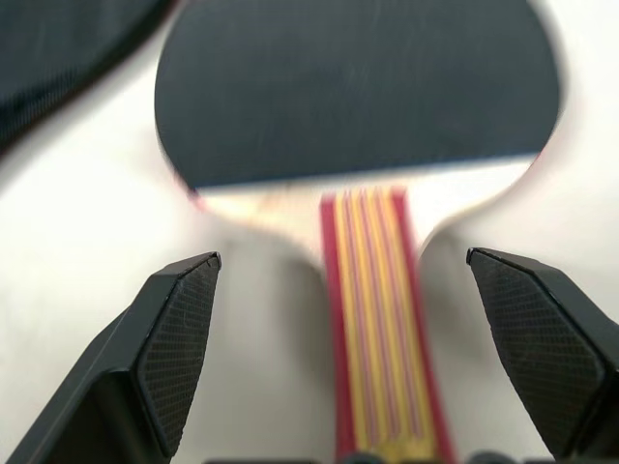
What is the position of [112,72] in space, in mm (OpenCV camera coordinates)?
(-83, -69, 164)

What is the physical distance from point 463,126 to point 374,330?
0.252 ft

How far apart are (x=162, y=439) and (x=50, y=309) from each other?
0.285 ft

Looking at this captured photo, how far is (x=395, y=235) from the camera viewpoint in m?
0.109

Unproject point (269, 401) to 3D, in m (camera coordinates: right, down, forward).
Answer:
(-0.009, 0.046, 0.103)

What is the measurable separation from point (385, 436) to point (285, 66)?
12.5cm

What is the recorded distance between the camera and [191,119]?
141 millimetres

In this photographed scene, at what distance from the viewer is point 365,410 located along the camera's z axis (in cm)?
8.0

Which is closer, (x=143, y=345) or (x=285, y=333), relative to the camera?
(x=143, y=345)

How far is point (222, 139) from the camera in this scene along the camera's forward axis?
136mm

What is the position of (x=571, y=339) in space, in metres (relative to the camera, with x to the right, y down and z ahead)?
(0.045, 0.018, 0.064)

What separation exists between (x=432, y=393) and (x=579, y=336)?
3.3cm

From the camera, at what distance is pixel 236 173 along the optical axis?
130mm

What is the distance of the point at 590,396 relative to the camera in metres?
0.060

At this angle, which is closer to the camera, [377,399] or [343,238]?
[377,399]

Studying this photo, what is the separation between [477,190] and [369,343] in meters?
0.062

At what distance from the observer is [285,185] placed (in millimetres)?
126

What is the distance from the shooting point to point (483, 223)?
11.7 cm

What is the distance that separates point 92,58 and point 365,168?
0.439 feet

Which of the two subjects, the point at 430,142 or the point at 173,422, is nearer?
the point at 173,422

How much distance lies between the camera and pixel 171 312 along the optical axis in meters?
0.071

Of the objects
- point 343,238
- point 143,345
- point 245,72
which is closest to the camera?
point 143,345

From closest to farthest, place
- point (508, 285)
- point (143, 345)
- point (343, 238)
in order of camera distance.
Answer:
point (143, 345), point (508, 285), point (343, 238)
